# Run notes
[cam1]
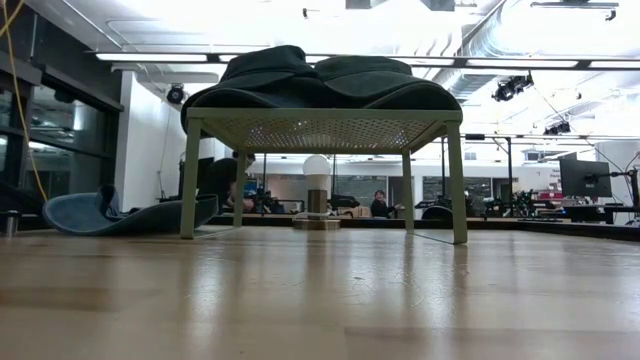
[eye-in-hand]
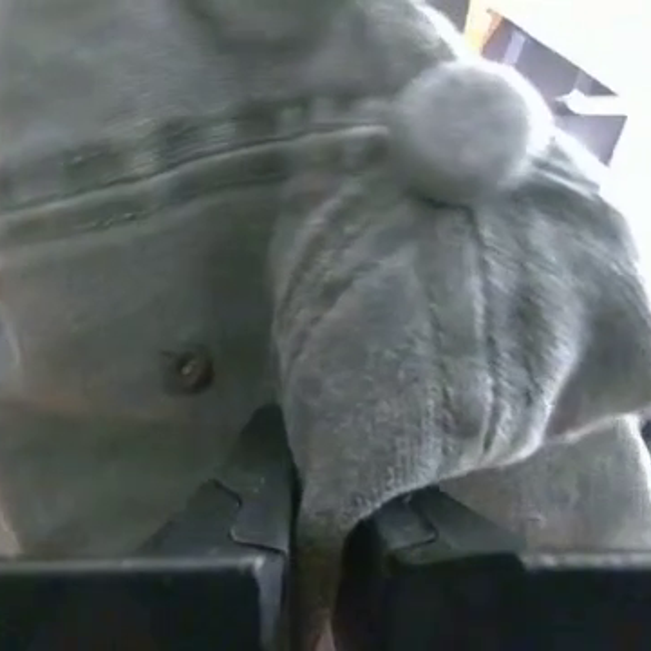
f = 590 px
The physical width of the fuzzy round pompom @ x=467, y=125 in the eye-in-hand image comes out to 2.3 cm.
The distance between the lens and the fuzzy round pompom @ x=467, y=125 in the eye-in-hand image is 8.4 cm.
